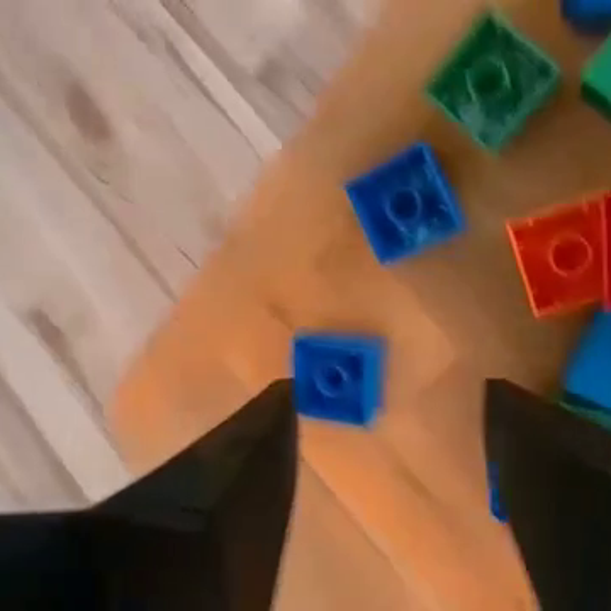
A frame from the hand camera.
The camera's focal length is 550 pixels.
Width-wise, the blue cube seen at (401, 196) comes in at 1.3 in.
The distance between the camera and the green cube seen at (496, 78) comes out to 7.1 in.
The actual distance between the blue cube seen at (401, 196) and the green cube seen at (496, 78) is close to 1.9 in.
